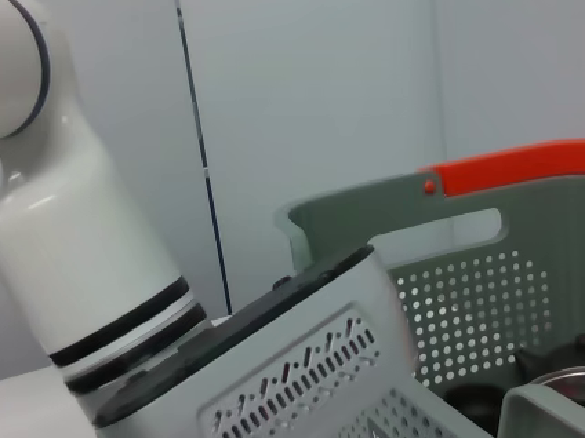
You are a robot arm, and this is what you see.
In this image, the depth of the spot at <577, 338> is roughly 59.5 cm.
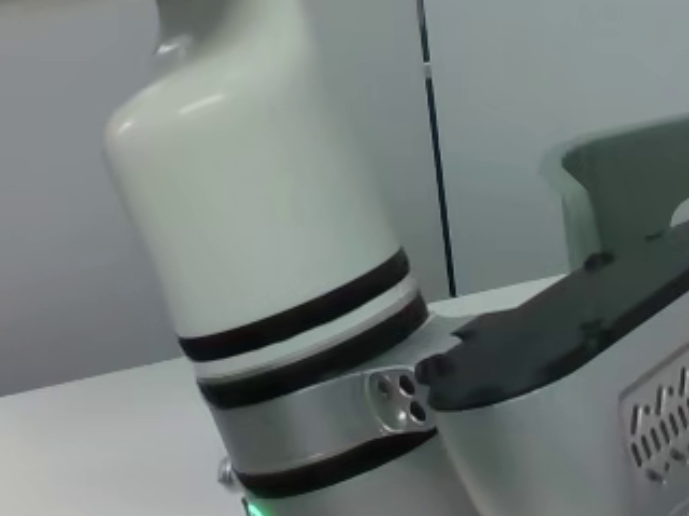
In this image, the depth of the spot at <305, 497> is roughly 32.6 cm.
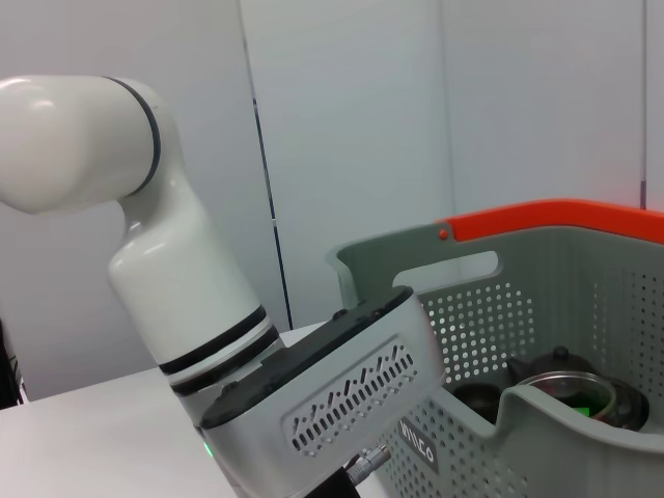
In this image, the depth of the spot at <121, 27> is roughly 81.2 cm.
